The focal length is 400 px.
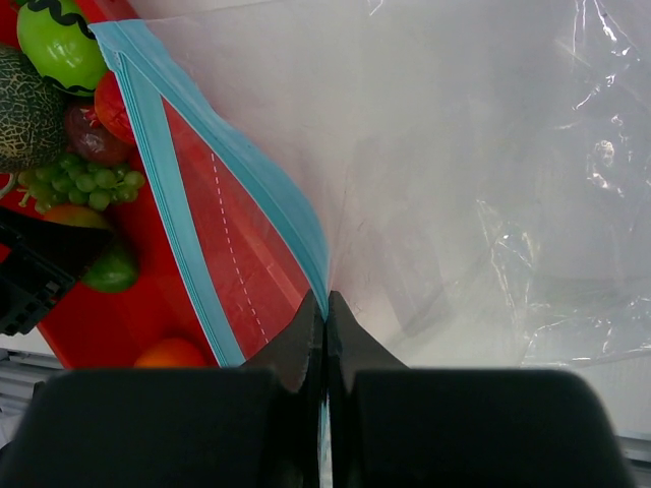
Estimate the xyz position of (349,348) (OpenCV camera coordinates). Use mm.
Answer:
(5, 23, 91)

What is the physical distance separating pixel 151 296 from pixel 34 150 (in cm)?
17.7

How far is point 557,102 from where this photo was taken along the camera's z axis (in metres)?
0.26

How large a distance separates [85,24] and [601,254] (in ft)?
1.37

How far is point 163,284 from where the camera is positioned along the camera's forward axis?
425 millimetres

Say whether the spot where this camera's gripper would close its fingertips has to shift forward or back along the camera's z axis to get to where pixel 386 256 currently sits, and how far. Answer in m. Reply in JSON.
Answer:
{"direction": "forward", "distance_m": 0.176}

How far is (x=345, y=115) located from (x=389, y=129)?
3.7 cm

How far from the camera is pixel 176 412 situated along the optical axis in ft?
0.11

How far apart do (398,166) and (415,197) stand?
28 millimetres

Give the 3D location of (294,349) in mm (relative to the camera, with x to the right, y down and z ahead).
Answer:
(-8, 23, 91)

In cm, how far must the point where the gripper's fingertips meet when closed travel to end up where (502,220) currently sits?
19.2

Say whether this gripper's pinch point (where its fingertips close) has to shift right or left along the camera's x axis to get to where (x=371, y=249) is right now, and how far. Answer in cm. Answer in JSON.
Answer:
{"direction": "right", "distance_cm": 3.6}

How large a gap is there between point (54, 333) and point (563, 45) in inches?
20.03

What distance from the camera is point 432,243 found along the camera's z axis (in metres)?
0.31

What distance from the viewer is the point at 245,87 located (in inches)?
13.41

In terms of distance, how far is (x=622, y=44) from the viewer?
0.777ft

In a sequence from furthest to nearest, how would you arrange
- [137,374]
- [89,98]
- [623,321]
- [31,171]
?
[31,171], [89,98], [623,321], [137,374]

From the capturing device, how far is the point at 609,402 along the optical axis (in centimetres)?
28.6

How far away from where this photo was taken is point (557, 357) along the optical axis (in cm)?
29.3

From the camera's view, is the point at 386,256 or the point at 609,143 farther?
the point at 386,256

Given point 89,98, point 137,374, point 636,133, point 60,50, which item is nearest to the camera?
point 137,374

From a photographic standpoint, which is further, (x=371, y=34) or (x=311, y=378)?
(x=371, y=34)

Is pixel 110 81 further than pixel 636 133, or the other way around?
pixel 110 81

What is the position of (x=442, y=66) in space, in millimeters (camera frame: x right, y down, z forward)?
(79, -128, 277)

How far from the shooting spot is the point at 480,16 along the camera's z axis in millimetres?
261

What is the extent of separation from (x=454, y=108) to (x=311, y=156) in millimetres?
117

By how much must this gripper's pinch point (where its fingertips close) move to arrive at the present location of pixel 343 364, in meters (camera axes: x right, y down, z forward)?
(0.005, 0.004, -0.068)
